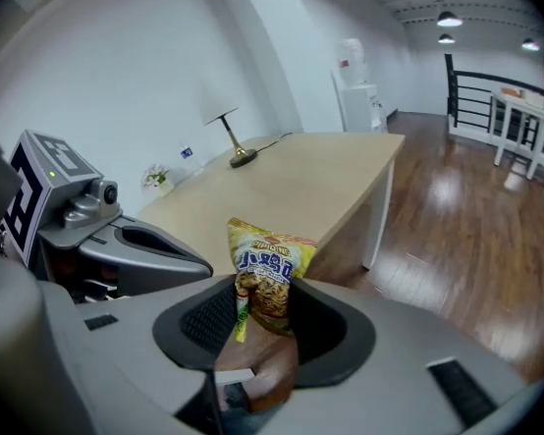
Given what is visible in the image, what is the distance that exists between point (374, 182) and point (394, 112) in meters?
4.219

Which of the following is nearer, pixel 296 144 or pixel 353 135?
pixel 353 135

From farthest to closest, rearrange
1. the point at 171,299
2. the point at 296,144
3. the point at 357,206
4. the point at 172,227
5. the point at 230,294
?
1. the point at 296,144
2. the point at 172,227
3. the point at 357,206
4. the point at 230,294
5. the point at 171,299

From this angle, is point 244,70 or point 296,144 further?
point 244,70

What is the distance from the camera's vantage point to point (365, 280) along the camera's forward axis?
76.3 centimetres

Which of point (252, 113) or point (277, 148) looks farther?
point (252, 113)

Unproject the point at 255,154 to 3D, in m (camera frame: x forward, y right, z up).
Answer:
(0.583, -0.067, 0.262)

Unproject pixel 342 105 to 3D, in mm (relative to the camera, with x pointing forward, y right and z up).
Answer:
(1151, 703, 1088)

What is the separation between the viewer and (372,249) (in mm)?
657

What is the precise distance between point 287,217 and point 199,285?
0.641ft

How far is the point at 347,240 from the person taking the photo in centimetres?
99.5

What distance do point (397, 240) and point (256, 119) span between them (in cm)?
133.7

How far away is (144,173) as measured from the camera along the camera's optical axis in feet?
2.125

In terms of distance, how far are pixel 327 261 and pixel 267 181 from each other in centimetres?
78.0

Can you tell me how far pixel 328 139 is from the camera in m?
0.458

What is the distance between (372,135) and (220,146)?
924 millimetres

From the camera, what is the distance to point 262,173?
0.442m

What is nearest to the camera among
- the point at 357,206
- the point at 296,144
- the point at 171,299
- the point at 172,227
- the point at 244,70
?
the point at 171,299

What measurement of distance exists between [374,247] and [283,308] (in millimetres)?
724

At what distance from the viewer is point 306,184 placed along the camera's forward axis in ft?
1.023

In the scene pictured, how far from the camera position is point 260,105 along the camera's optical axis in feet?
3.174

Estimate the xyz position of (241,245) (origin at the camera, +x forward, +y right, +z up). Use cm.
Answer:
(11.3, -2.4, -2.2)

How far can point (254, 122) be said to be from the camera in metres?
1.003
